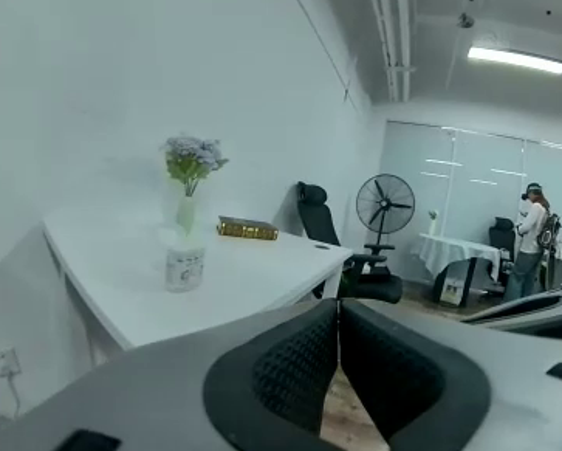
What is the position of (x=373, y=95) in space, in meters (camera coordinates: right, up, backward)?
(1.460, 2.129, -3.217)

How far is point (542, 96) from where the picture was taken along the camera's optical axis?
1868mm

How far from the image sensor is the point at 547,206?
5.097 ft

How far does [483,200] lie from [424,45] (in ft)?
8.53

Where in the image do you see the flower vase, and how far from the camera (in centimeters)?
(189, 208), 79.4 centimeters

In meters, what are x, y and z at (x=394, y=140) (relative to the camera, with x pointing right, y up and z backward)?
(1.724, 1.309, -3.151)

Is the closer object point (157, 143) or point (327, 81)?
point (157, 143)

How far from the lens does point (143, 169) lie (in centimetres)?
77.9

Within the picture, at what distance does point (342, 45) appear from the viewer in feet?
6.08

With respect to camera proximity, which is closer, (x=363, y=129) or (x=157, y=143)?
(x=157, y=143)

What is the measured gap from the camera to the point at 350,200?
3203 millimetres

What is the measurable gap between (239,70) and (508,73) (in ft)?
14.10

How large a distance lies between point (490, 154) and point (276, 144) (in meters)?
3.29

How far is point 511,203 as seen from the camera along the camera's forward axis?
7.671 feet

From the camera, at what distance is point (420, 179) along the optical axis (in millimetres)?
2987

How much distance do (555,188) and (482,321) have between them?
168.89 inches

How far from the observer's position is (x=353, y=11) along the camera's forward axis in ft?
6.04

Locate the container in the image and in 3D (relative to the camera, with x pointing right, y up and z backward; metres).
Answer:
[186, 265], at (-0.170, -0.074, -0.427)

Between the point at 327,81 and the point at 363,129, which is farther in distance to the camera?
the point at 363,129
